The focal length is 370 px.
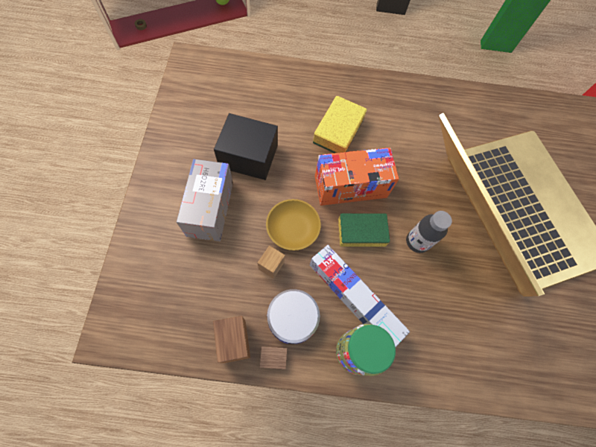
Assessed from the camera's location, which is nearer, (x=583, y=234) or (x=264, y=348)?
(x=264, y=348)

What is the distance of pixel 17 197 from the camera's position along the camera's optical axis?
154.4 centimetres

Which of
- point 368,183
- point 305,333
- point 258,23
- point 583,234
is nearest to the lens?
point 305,333

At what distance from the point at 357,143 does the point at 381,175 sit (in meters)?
0.141

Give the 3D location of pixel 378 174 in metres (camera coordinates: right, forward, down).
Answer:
(0.139, 0.651, -0.085)

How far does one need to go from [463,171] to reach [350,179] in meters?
0.190

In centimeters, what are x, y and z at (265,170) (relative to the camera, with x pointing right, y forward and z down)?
(-6.0, 69.1, -9.7)

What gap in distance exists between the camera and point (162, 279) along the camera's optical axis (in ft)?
2.110

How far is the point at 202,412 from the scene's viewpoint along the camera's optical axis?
1.295 metres

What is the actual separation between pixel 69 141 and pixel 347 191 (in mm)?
1504

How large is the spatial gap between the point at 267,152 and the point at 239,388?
0.984 meters

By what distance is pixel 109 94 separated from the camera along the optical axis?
1753 mm

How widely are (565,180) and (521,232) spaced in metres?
0.162

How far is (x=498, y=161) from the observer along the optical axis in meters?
0.751

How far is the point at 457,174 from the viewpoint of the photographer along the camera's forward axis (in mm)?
745

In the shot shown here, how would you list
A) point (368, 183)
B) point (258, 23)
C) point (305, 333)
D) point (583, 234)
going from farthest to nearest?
point (258, 23)
point (583, 234)
point (368, 183)
point (305, 333)

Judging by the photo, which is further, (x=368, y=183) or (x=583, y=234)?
(x=583, y=234)

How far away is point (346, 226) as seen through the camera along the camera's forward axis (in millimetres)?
668

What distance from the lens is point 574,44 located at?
2029 millimetres

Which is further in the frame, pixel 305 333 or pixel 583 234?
pixel 583 234

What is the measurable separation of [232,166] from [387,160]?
287mm

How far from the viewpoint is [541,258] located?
0.680 meters

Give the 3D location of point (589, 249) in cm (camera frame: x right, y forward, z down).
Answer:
(54.0, 69.3, 4.8)
